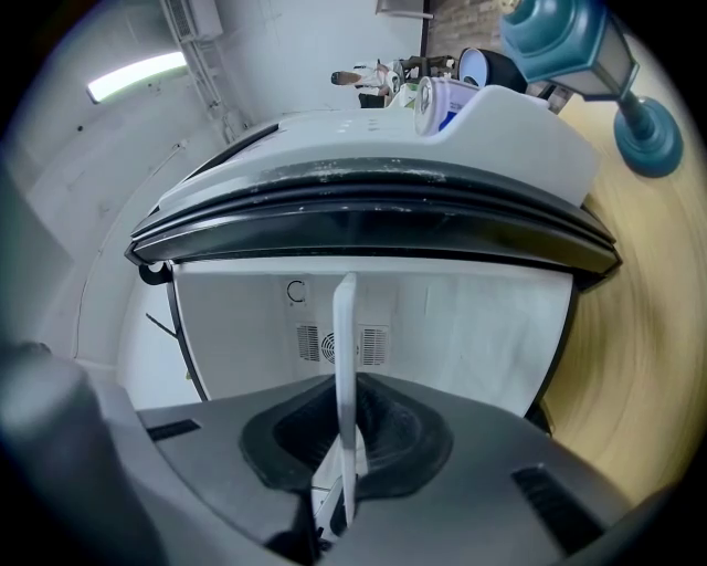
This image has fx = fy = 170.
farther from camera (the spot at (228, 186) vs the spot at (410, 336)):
the spot at (410, 336)
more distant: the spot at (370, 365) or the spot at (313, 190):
the spot at (370, 365)
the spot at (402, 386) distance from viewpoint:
3.2 in
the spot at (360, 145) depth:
2.5 in
